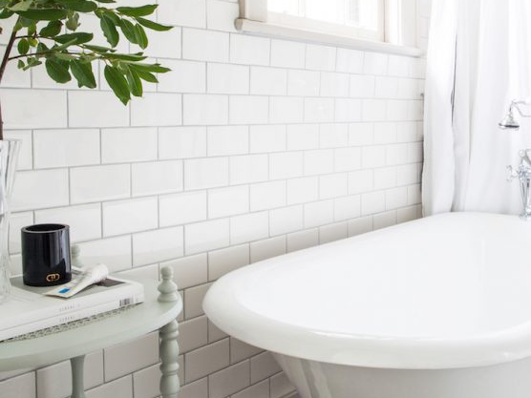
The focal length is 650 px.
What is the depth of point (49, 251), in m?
1.27
